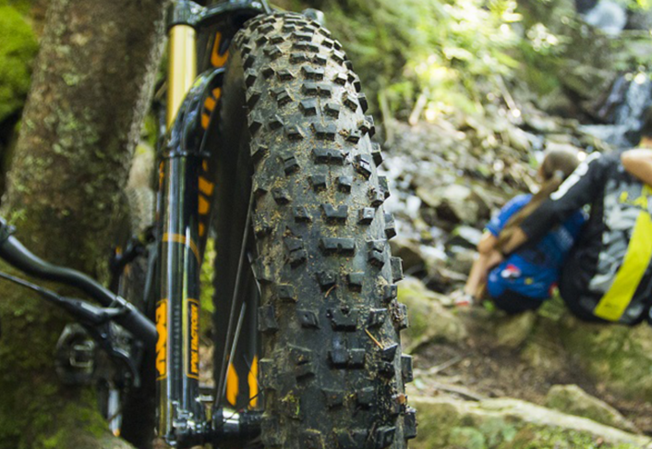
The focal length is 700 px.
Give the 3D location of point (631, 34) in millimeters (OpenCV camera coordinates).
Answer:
(8183, -5074, 18250)

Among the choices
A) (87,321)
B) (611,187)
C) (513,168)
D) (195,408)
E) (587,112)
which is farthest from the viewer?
(587,112)

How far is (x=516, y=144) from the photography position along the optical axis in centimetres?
1185

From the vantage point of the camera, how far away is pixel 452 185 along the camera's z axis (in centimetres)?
895

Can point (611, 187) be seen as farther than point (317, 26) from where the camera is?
Yes

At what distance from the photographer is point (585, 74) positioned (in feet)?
57.2

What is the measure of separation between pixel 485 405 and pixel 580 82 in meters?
15.7

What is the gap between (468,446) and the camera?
10.2 ft

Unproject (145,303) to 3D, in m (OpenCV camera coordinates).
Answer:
(-0.62, 0.28, 2.49)

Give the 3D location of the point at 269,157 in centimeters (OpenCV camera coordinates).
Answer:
(-11, -13, 140)

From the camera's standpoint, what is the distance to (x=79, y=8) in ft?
8.33

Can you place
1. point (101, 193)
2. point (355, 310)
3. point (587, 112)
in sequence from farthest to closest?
point (587, 112) → point (101, 193) → point (355, 310)

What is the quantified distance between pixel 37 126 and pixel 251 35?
48.7 inches

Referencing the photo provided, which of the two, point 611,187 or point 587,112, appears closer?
point 611,187

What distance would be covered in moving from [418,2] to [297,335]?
7150 mm

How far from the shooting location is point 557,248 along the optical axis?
4.70m

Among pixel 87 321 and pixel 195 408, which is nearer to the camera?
pixel 195 408

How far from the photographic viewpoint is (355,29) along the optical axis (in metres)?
8.31

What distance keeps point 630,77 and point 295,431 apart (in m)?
17.8

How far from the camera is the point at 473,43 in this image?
9.31m

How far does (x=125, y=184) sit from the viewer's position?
274 cm

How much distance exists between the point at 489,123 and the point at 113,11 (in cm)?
975

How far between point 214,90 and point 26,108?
3.61 feet
